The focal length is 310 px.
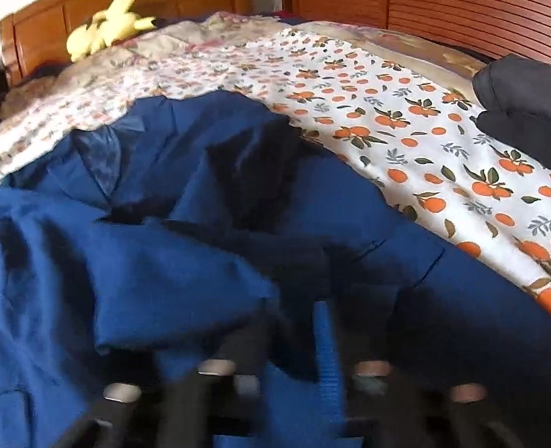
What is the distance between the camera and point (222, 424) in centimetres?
6.2

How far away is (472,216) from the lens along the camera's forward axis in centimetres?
22.4

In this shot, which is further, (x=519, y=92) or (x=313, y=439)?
(x=519, y=92)

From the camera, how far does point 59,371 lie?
12.5cm

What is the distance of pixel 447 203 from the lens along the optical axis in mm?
251

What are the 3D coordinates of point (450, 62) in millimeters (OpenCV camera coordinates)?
(353, -337, 498)

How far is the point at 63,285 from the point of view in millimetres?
179

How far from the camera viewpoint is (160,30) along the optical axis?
118.7 cm

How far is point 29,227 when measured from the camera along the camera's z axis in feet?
0.854

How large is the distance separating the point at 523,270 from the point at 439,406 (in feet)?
0.556

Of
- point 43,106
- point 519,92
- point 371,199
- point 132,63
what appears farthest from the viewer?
point 132,63

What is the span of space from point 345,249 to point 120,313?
147mm

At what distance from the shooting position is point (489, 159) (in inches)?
11.62

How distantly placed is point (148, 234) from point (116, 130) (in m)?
0.384

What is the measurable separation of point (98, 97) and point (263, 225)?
733 mm

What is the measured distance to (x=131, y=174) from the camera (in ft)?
1.109

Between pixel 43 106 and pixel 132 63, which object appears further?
pixel 132 63

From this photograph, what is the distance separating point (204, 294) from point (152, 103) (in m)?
0.418

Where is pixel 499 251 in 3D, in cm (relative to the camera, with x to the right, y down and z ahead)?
(16.5, 2.0, 18.4)

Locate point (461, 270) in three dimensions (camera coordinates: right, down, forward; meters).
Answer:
(0.115, 0.029, 0.166)

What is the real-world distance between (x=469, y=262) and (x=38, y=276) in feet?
1.090

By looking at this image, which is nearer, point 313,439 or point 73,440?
point 73,440

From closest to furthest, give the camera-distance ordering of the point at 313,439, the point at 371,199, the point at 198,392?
1. the point at 198,392
2. the point at 313,439
3. the point at 371,199
